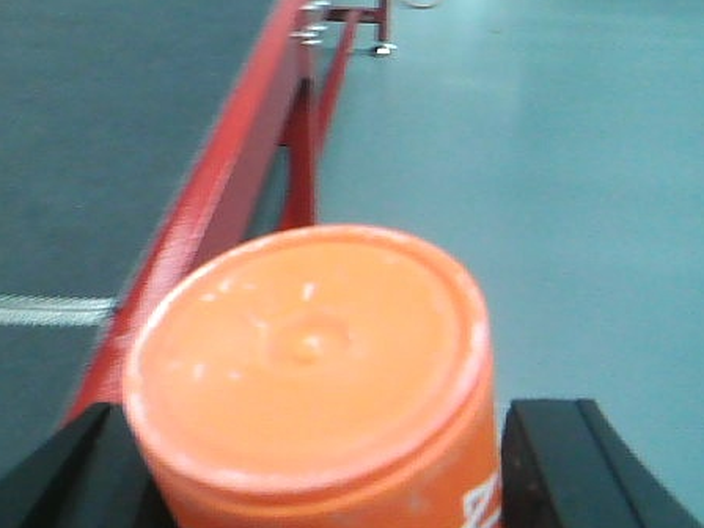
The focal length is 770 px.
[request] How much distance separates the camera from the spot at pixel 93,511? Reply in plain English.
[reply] 9.3 cm, roughly.
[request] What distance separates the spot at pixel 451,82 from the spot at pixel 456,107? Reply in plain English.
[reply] Around 12.5 cm, point to point.
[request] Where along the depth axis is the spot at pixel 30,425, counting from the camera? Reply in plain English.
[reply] Looks like 46.7 cm.
